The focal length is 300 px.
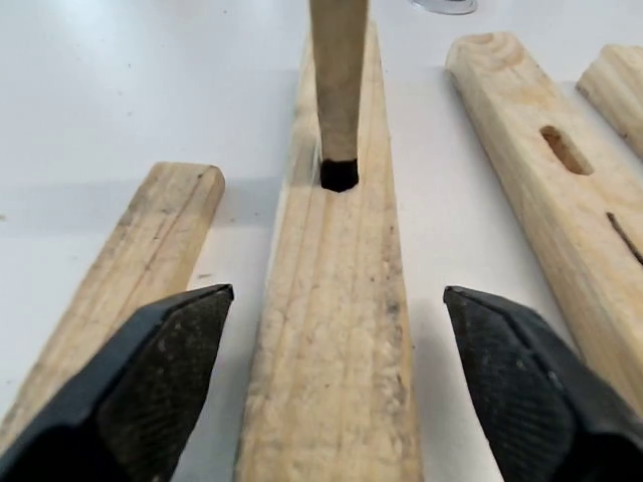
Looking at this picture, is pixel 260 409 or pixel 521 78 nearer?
pixel 260 409

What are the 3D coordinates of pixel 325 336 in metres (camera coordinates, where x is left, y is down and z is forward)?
(0.001, 0.019, 0.081)

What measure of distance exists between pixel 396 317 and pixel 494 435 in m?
0.03

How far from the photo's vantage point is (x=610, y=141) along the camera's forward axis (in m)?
0.17

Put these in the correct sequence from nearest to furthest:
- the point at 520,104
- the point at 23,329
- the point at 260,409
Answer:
the point at 260,409 < the point at 23,329 < the point at 520,104

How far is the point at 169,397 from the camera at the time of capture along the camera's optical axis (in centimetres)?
6.5

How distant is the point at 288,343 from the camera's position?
80 millimetres

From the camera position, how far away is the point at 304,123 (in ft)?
0.40

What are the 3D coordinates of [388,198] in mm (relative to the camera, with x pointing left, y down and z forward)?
(-20, -22, 103)

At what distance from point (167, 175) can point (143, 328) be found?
86 millimetres

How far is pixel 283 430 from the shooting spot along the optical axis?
0.07 meters

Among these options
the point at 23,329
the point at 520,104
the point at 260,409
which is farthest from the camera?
the point at 520,104

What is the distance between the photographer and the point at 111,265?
10.3cm

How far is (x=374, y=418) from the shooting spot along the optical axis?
7.1 cm

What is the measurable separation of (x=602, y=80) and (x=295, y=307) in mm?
222

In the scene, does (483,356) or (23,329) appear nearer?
(483,356)

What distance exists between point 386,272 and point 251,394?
4.9 cm

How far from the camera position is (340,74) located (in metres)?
0.07

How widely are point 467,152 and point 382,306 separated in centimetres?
11.4

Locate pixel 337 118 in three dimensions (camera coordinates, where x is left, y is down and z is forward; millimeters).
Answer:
(-2, -41, 86)

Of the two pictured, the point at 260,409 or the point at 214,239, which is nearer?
the point at 260,409

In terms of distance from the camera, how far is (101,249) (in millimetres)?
106

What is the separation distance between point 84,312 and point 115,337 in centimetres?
4.7
